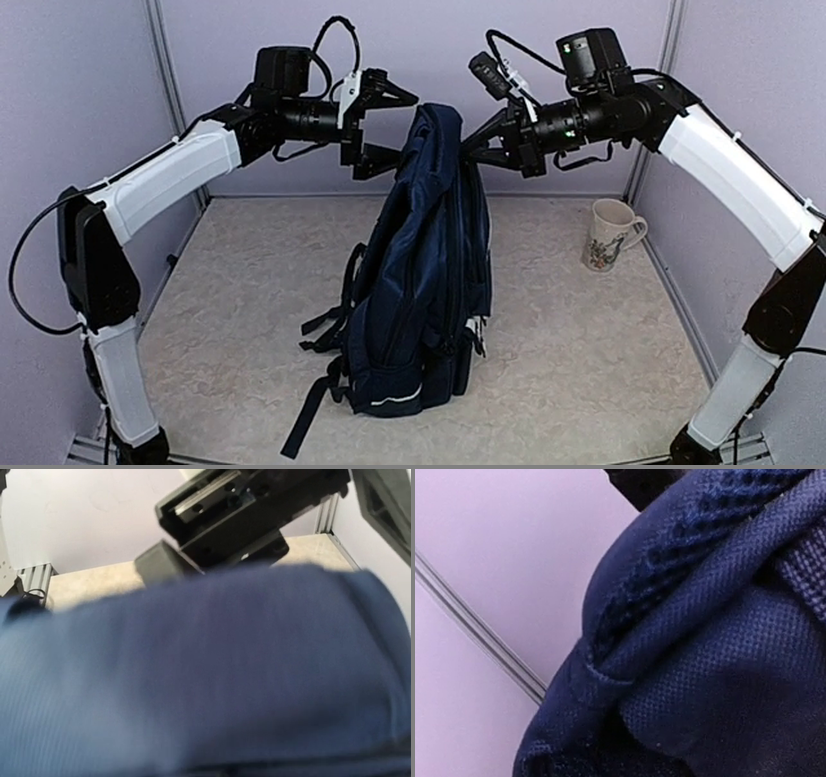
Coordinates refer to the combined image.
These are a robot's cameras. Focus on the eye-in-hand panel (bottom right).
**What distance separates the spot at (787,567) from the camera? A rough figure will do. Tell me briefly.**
Depth: 0.07 m.

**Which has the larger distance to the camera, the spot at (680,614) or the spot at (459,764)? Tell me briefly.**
Farther: the spot at (459,764)

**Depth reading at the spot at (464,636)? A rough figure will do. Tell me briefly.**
Close to 0.74 m.

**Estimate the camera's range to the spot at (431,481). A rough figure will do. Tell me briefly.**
I'd estimate 0.61 m.

